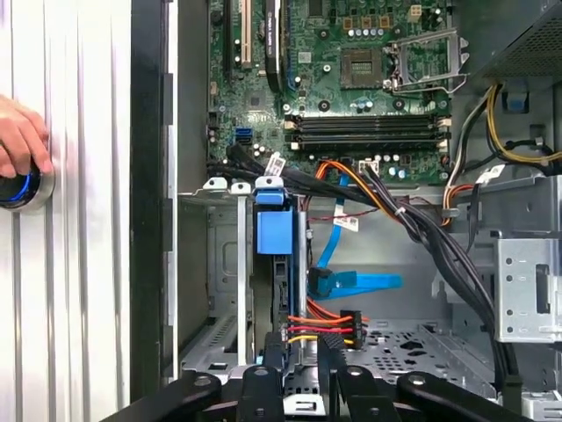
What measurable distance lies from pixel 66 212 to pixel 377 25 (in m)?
0.398

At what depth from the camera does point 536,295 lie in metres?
0.203

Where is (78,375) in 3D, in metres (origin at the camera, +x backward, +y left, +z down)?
(-0.393, 0.228, 0.183)

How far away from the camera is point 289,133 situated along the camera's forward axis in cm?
35.7

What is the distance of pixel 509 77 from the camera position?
1.051 ft

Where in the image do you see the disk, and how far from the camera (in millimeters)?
(272, 229), 217 millimeters

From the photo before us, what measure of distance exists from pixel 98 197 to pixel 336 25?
32.1 centimetres

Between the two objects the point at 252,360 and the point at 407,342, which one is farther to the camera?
the point at 407,342

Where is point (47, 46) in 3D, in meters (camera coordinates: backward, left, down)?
(-0.400, 0.268, -0.196)

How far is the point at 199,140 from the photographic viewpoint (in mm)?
329

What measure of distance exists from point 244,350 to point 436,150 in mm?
269

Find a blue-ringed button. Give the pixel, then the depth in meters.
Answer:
(15, 189), 0.365 meters

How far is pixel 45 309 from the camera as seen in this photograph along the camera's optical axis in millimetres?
396

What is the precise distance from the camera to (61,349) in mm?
395

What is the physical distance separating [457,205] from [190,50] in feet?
0.922

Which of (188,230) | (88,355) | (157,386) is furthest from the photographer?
(88,355)

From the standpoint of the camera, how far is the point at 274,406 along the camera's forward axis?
0.298ft

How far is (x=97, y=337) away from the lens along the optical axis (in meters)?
0.393

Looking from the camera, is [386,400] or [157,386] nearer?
[386,400]
